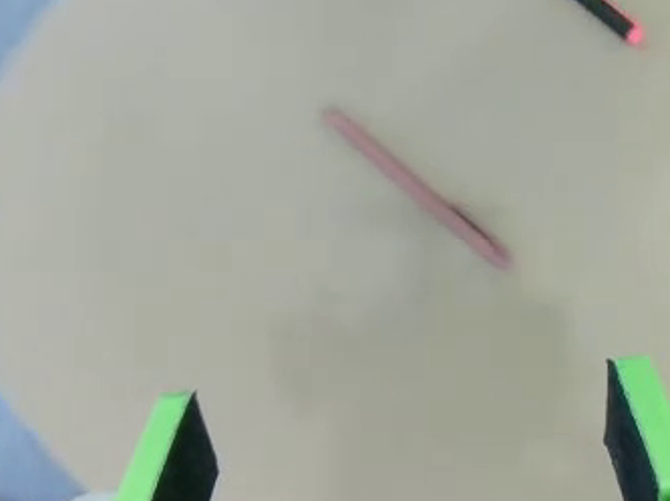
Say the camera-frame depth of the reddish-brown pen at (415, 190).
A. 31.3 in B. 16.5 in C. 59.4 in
B. 16.5 in

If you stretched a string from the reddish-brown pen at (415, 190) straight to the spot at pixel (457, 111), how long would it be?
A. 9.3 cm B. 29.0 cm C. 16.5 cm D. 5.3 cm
D. 5.3 cm

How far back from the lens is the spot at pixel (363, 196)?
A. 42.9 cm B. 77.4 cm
A. 42.9 cm

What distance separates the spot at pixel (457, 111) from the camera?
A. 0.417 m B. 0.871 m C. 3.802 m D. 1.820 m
A. 0.417 m

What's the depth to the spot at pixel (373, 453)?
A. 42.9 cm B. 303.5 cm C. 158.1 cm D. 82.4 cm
A. 42.9 cm

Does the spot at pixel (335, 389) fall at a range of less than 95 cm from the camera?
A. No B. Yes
B. Yes

